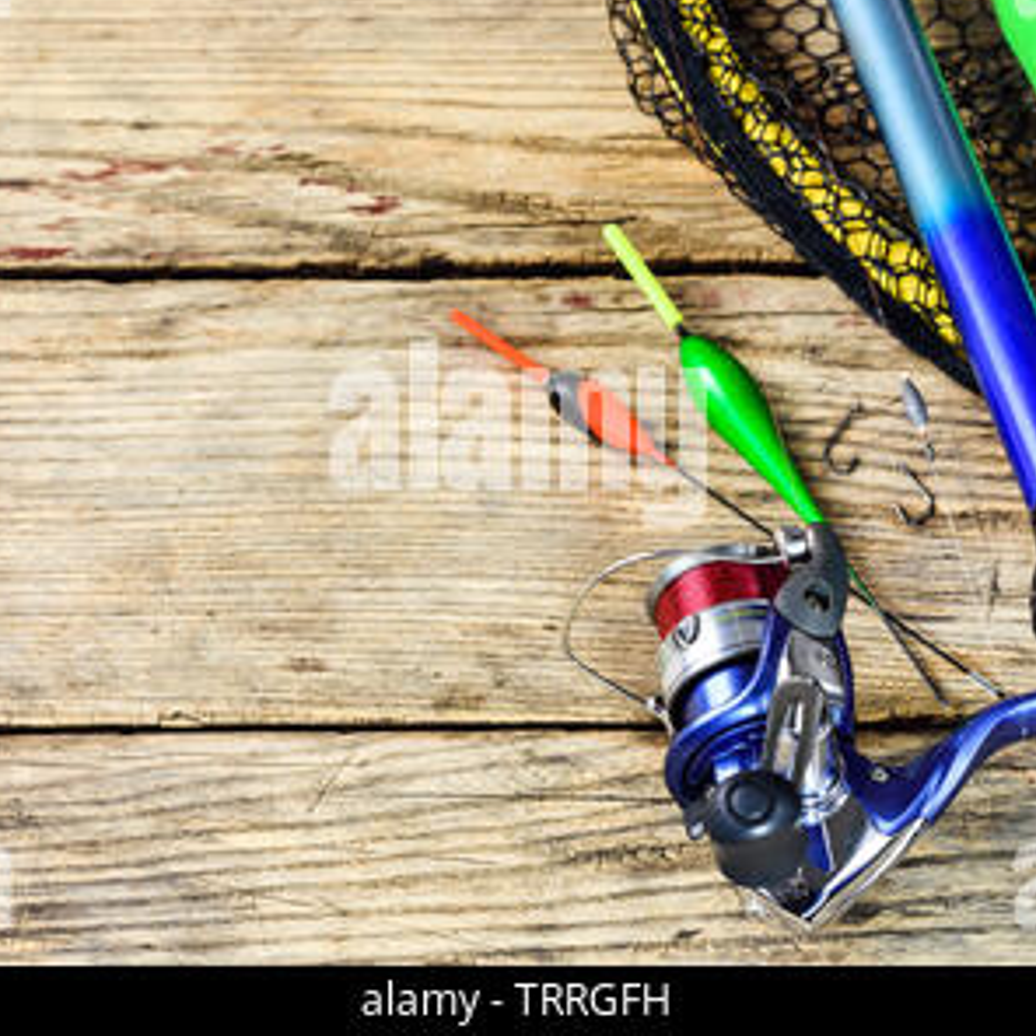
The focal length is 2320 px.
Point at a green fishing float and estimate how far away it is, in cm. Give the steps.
Pixel: (722, 390)
Opposite edges: (610, 225), (817, 523)
Apparent size = √((817 − 610)² + (523 − 225)²) = 363 px
True size ≈ 8.6 cm
Distance = focal length × true size / apparent size = 2320 × 8.6 / 363 = 55.0 cm
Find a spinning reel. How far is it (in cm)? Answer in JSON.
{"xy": [803, 729], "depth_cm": 45.5}
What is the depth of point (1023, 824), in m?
0.520
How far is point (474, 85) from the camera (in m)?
0.611
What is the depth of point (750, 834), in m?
0.438
